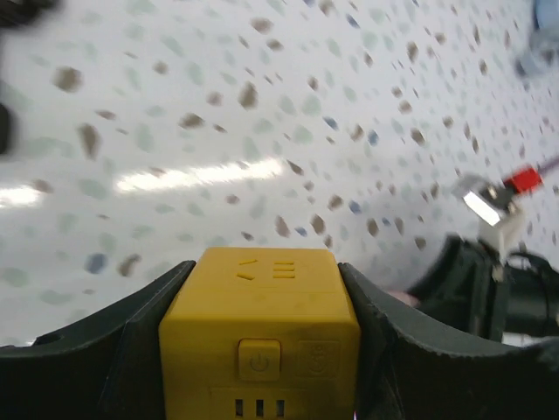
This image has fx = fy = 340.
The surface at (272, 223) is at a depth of 31.8 centimetres.
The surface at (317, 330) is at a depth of 9.4 centimetres.
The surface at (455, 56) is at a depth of 44.5 centimetres.
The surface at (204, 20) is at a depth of 29.0 centimetres.
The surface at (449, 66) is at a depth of 43.9 centimetres.
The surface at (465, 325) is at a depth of 27.6 centimetres.
